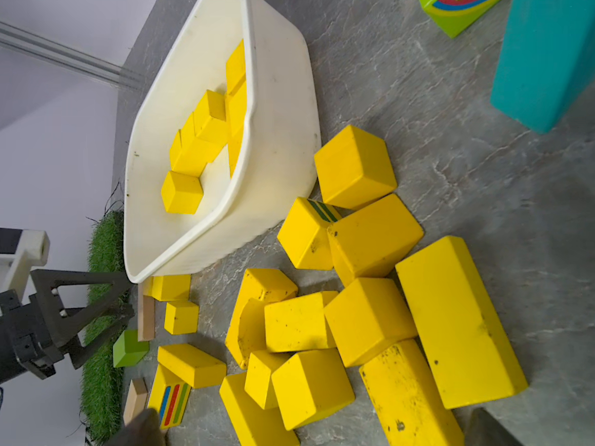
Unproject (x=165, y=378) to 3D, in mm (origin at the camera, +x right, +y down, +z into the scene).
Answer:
(-128, 142, 338)

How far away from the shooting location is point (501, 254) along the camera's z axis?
5.58 inches

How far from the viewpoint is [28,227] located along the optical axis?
2.263 ft

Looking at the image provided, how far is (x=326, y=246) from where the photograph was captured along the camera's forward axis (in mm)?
200

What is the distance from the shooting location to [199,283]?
36.3 centimetres

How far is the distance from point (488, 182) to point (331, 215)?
86 mm

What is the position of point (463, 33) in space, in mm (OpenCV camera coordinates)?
(80, -85, 167)

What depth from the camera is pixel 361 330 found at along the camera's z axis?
0.515ft

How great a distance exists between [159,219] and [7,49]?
2.114 ft

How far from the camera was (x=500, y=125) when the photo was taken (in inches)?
5.84

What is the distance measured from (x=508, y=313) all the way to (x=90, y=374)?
2.187 ft

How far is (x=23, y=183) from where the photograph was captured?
700 mm

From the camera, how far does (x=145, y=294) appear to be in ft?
1.503

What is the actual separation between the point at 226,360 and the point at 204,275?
0.292 ft

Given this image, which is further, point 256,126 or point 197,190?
point 197,190

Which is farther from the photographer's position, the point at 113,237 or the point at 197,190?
the point at 113,237

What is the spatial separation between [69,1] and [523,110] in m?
0.783

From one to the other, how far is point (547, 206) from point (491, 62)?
0.217 ft

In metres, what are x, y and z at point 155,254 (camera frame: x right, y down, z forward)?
(-0.138, 0.029, 0.342)

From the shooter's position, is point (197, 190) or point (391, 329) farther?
point (197, 190)

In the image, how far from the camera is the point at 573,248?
0.123m

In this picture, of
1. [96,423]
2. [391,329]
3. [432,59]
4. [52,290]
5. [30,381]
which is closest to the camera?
[391,329]

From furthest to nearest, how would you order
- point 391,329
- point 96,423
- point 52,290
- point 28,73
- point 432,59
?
1. point 28,73
2. point 96,423
3. point 52,290
4. point 432,59
5. point 391,329
